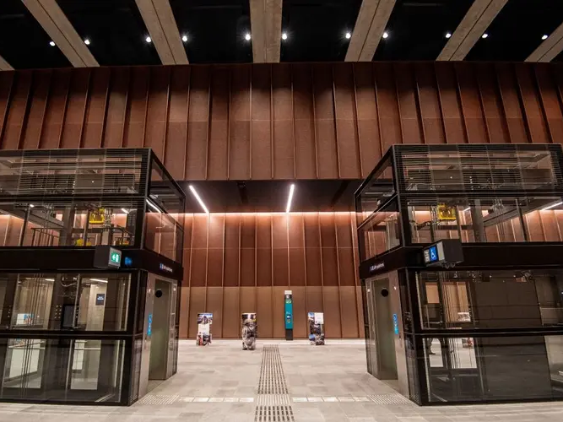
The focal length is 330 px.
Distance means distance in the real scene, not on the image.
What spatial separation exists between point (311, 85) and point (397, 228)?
9.24m

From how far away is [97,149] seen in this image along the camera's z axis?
7.26 m

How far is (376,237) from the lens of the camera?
8665 millimetres

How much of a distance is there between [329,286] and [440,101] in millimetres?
9506

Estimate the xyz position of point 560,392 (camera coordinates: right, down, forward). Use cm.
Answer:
(526, 343, 650)

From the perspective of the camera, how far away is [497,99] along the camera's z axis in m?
14.3

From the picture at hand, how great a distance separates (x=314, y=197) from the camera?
14.9 meters

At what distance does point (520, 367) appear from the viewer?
21.0ft

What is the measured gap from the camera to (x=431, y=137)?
541 inches

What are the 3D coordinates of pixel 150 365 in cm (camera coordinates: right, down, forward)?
(-319, 377, 801)

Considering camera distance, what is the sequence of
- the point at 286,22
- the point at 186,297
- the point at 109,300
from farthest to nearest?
the point at 186,297 → the point at 286,22 → the point at 109,300

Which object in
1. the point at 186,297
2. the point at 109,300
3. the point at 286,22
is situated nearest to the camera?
the point at 109,300

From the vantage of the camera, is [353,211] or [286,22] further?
[353,211]

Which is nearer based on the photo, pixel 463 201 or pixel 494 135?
pixel 463 201

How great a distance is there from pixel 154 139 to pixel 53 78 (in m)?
5.54

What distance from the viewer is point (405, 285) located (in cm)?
644

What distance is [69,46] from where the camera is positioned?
12925 millimetres

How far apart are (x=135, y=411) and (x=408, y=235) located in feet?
19.1

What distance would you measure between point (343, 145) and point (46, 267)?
1060 cm

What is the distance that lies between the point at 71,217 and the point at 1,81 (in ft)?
39.6

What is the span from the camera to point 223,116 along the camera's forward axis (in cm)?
1370

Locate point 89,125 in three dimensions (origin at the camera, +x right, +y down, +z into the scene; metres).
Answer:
(-8.04, -3.57, 13.66)

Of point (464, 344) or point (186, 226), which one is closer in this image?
point (464, 344)
